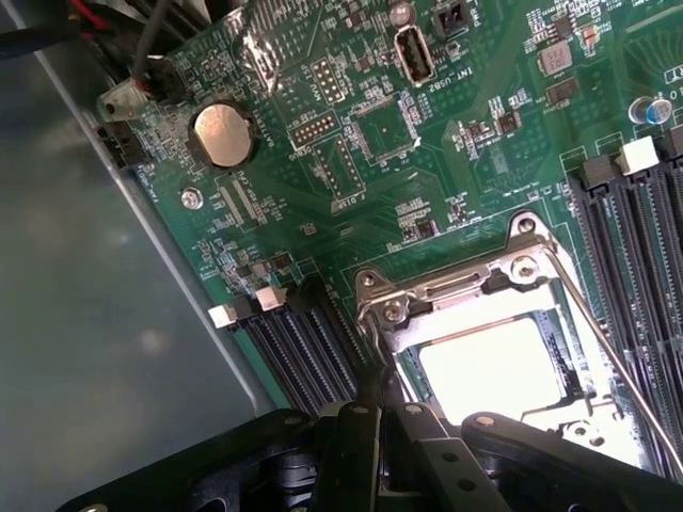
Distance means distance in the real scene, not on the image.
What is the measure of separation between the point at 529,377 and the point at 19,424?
14.9cm

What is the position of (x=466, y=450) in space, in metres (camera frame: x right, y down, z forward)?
(0.026, 0.039, 0.087)

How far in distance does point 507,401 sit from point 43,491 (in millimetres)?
141

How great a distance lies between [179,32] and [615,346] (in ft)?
0.592

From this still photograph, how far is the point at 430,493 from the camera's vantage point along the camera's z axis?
76mm

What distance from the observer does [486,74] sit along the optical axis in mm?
120

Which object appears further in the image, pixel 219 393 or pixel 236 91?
pixel 219 393

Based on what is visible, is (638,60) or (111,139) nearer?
(638,60)

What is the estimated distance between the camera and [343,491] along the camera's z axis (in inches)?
2.90

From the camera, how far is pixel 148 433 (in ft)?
0.408

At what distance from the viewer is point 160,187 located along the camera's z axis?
152 mm

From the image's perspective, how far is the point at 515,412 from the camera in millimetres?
154

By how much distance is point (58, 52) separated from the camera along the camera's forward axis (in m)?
0.137

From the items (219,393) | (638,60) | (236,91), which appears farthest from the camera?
(219,393)

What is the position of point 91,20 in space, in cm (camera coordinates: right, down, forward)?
(-7.0, -6.8, 11.7)

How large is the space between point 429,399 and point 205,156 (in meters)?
0.122

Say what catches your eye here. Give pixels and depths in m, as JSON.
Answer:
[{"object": "coin battery", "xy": [223, 136], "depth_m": 0.135}, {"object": "silvery cpu cover", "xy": [471, 290], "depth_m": 0.140}]

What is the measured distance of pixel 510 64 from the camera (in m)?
0.118
